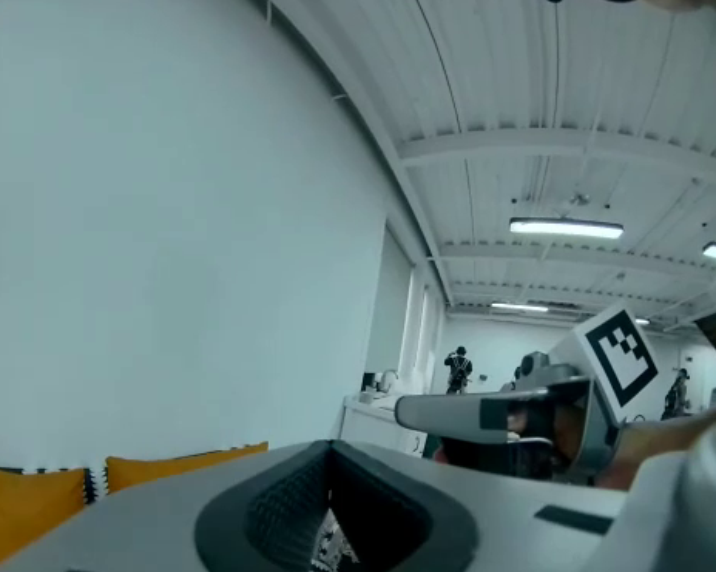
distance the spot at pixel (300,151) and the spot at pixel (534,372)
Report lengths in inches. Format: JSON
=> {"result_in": 51.2}
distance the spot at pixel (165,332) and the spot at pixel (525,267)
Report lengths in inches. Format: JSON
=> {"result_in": 175.0}
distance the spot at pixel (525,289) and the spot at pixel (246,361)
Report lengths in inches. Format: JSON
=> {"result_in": 193.5}
